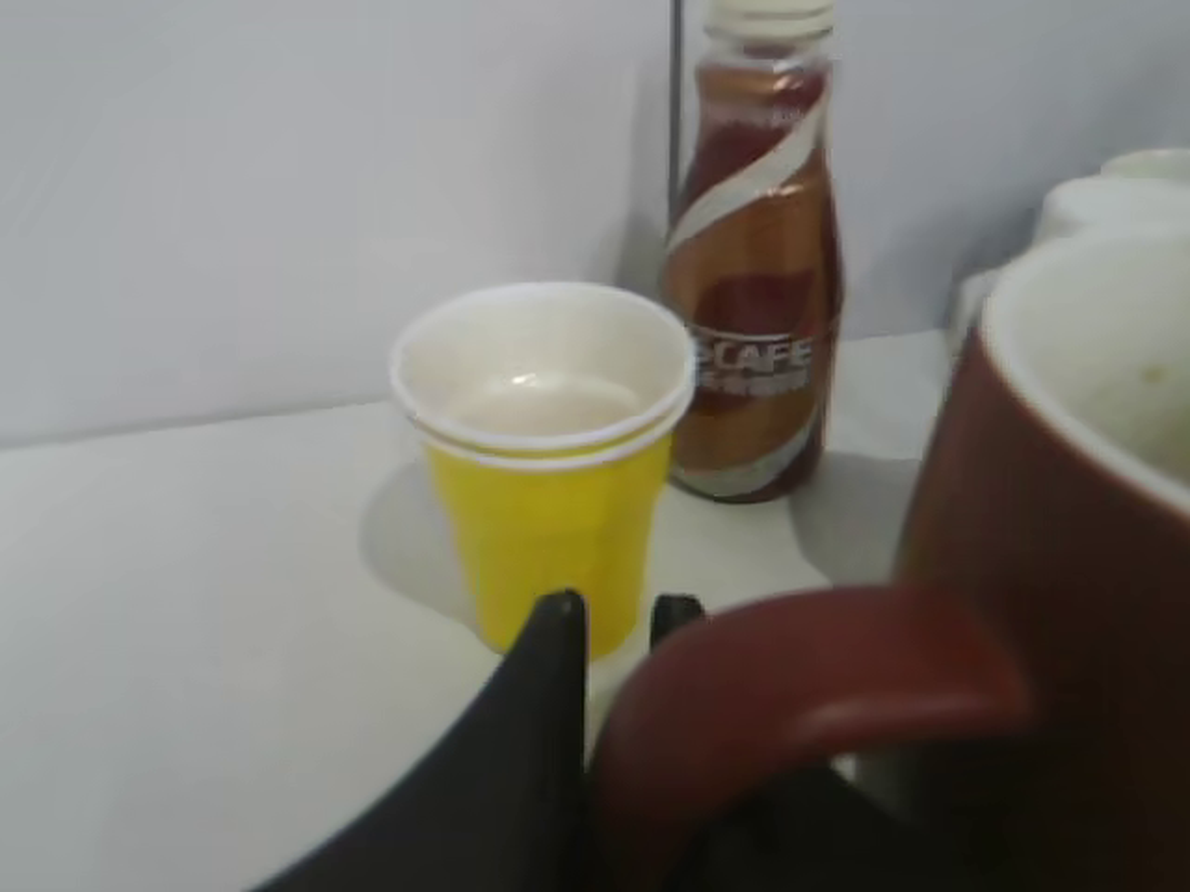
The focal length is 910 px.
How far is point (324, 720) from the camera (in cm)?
23.4
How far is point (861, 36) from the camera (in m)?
0.319
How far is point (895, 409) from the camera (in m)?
0.345
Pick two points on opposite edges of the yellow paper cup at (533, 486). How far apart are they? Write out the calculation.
Physical size ≈ 9.0 cm
Opposite edges: (524, 617), (549, 282)
Size in the image = √((549 - 524)² + (617 - 282)²) = 336 px
